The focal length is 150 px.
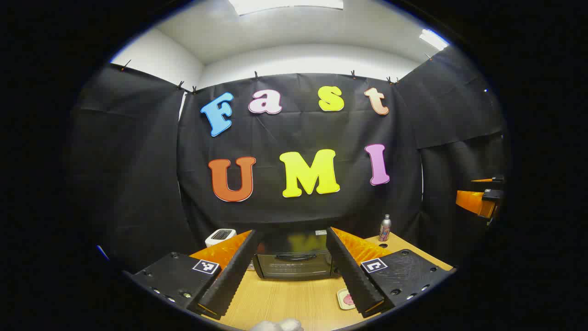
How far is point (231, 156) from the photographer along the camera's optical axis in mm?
821

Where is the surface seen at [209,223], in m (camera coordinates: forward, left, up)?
(0.762, 0.529, -0.395)

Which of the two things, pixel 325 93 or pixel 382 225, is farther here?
pixel 325 93

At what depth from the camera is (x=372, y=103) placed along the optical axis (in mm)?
843

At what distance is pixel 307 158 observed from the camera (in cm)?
83.9

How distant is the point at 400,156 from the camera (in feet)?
2.608

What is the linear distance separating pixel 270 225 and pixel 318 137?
0.647 meters

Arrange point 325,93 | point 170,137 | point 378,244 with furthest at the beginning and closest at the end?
point 325,93, point 170,137, point 378,244

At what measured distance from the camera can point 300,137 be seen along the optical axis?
0.846 meters

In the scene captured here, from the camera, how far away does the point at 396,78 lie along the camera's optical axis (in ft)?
2.937

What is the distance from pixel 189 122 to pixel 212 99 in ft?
0.820

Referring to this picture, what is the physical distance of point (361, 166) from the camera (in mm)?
816

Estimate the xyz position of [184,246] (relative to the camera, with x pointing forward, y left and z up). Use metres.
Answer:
(0.606, 0.685, -0.559)

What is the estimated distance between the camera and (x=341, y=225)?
76.5cm

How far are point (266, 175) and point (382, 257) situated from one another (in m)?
0.777

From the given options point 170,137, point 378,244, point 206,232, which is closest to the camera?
point 378,244

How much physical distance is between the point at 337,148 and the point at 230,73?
4.055ft

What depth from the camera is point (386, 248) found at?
50.4cm

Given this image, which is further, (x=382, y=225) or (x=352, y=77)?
(x=352, y=77)

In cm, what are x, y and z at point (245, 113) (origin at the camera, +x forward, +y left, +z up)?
(84.1, 29.7, 40.0)

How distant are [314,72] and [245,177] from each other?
1016 mm

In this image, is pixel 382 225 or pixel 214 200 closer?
pixel 382 225

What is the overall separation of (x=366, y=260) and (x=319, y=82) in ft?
3.660
